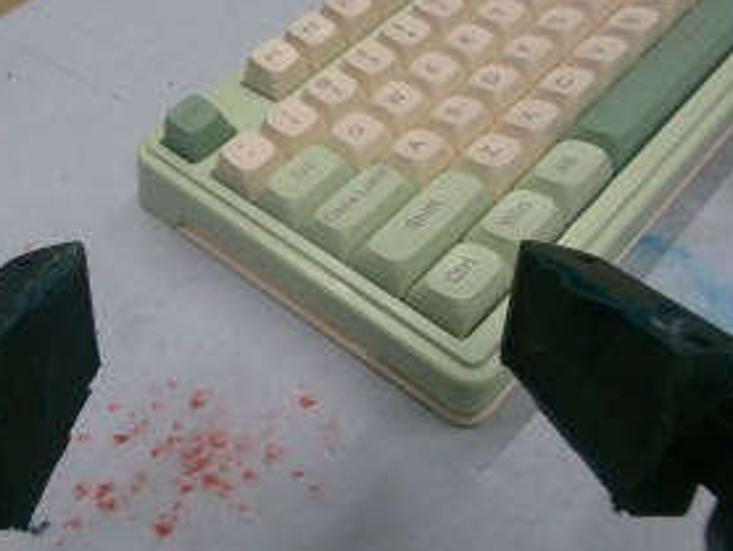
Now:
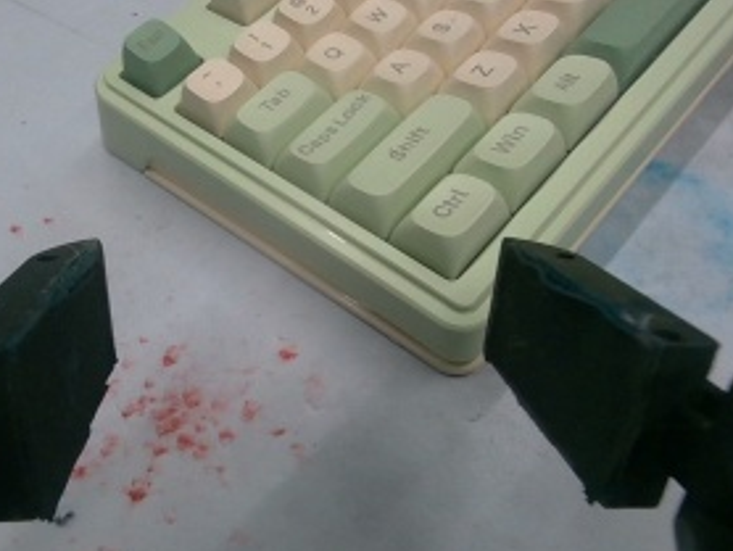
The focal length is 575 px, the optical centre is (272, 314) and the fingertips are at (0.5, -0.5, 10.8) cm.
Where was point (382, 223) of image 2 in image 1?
[398, 285]
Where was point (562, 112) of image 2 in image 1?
[561, 190]
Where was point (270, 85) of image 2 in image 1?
[298, 157]
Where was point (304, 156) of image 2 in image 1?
[328, 222]
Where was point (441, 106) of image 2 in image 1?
[453, 182]
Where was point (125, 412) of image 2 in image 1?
[154, 451]
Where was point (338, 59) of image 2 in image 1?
[360, 135]
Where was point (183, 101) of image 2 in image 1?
[218, 168]
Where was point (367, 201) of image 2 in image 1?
[385, 265]
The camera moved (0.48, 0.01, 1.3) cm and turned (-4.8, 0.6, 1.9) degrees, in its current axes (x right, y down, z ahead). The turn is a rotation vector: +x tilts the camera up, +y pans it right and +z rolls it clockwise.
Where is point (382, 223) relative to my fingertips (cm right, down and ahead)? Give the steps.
Match in image 1: (398, 285)
Lens distortion: small
Without the rotation = (398, 285) rotated by (4.8, -0.6, -1.9) degrees = (391, 232)
Shift in x = 391 − 382 = 9 px, too small to triangulate
Depth ≈ 13.3 cm
Right of the camera = (x − centre x) × depth / focal length = (382 − 272) × 13.3 / 575 = 2.5 cm
Down from the camera = (y − centre y) × depth / focal length = (223 − 314) × 13.3 / 575 = -2.1 cm
From the fingertips = (right, down, depth) − fingertips = (2.5, -2.1, 13.3) − (0.5, -0.5, 10.8) = (2.0, -1.6, 2.5) cm
Between the fingers? no
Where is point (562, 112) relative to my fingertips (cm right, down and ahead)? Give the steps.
Match in image 1: (561, 190)
Lens distortion: small
Without the rotation = (561, 190) rotated by (4.8, -0.6, -1.9) degrees = (555, 130)
Shift in y = 130 − 112 = 18 px
Pixels from centre = 130 − 314 = -184 px
Depth = (focal length × move down − pixels from centre × move ahead) / shift = (575 × 0.01 − (-184) × 1.3) / 18 = (5.75 − (-239.2)) / 18 = 244.95 / 18 = 13.6 cm
Right of the camera = (x − centre x) × depth / focal length = (562 − 272) × 13.6 / 575 = 6.9 cm
Down from the camera = (y − centre y) × depth / focal length = (112 − 314) × 13.6 / 575 = -4.8 cm
From the fingertips = (right, down, depth) − fingertips = (6.9, -4.8, 13.6) − (0.5, -0.5, 10.8) = (6.4, -4.3, 2.8) cm
Between the fingers? no
